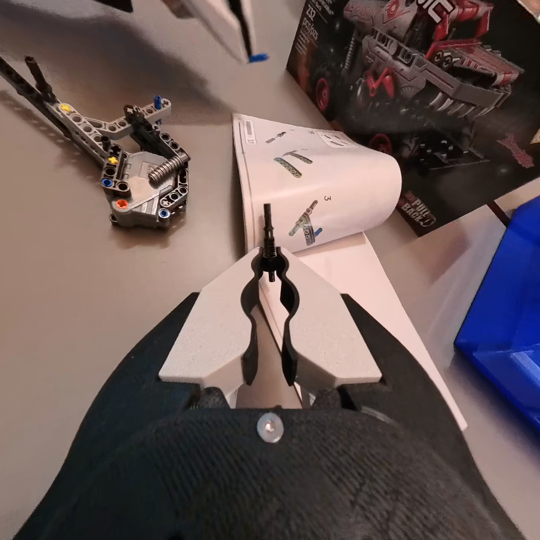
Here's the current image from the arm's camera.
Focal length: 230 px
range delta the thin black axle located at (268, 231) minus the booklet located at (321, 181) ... -2.3 cm
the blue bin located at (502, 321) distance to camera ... 19.2 cm
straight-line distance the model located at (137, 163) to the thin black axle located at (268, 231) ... 10.0 cm
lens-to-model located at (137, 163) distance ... 15.3 cm
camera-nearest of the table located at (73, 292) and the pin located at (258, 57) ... The table
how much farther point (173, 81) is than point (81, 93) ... 3.2 cm
